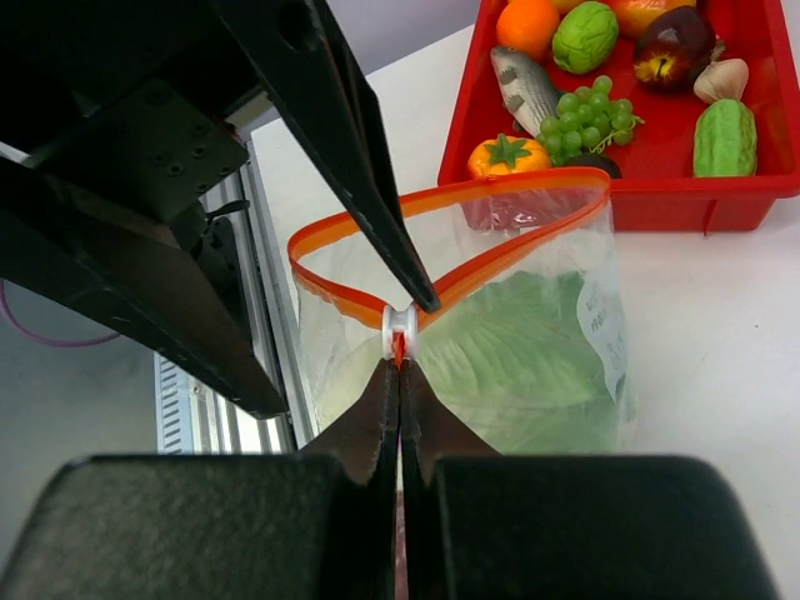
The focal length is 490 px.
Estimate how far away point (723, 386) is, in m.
0.374
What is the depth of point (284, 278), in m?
0.559
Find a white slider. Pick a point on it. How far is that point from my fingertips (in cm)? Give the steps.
Where the fingertips would meet: at (399, 369), depth ~ 14.9 cm
White slider: at (404, 326), depth ~ 14.6 cm
Forward = object depth - fingertip depth = 14.6 - 14.9 = -0.3 cm
Right of the fingertips ~ 0.2 cm
Down from the fingertips ~ -1.3 cm
Distance = sqrt(forward**2 + right**2 + down**2) = sqrt((-0.3)**2 + 0.2**2 + (-1.3)**2) = 1.3 cm
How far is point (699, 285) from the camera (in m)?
0.418
